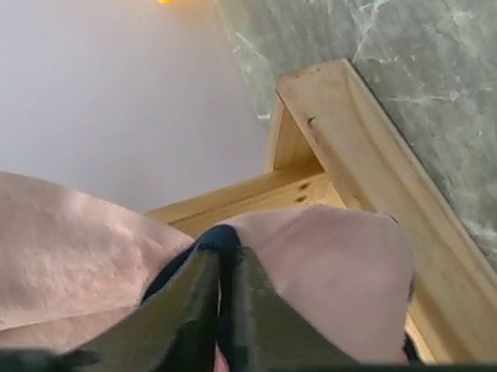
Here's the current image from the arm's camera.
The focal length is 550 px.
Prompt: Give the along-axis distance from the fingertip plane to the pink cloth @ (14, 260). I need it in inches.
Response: 1.8

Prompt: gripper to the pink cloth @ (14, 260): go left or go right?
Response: left

